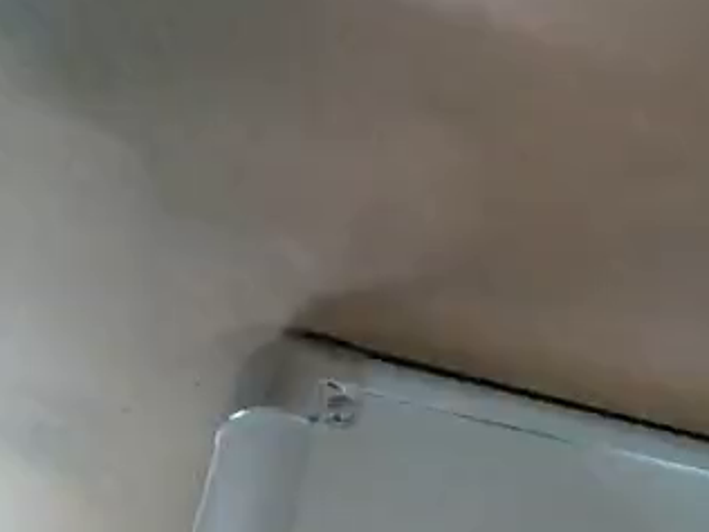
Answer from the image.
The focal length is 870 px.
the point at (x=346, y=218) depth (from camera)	15.8cm
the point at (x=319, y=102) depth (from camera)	14.1cm
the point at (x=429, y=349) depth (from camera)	18.0cm
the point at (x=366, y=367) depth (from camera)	17.0cm
